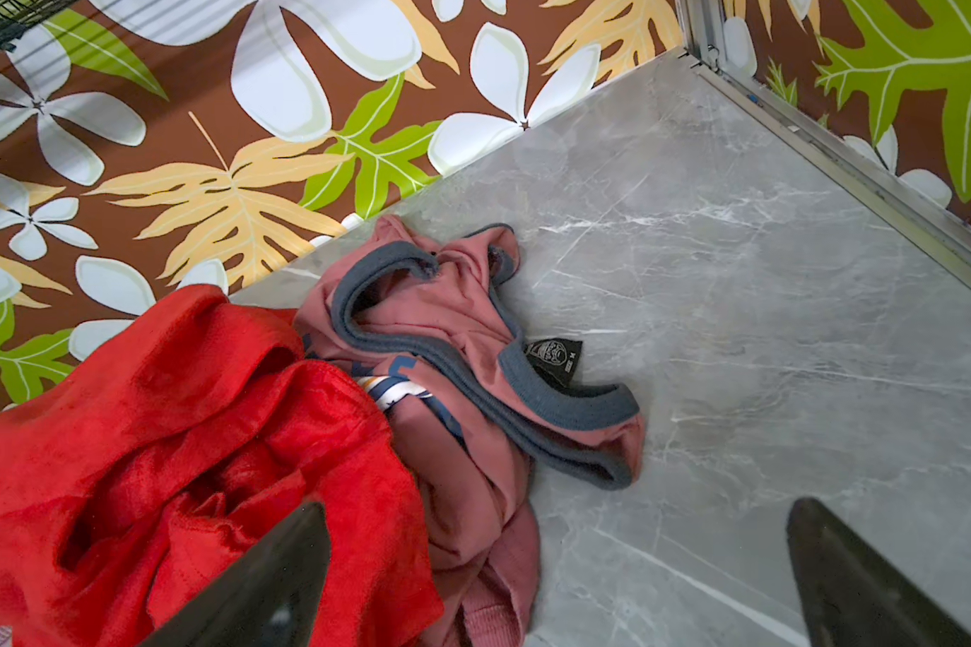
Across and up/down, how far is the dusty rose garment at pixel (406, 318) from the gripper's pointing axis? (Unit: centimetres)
9.4 centimetres to the left and 9.0 centimetres down.
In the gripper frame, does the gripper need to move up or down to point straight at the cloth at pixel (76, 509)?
Down.
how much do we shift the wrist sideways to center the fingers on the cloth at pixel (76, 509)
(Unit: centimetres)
18.4 centimetres to the left.
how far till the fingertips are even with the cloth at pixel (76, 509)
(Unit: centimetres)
6.4 centimetres.
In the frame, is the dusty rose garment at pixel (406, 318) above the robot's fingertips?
Yes.
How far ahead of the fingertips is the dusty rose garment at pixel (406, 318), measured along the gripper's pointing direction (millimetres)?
204 millimetres.
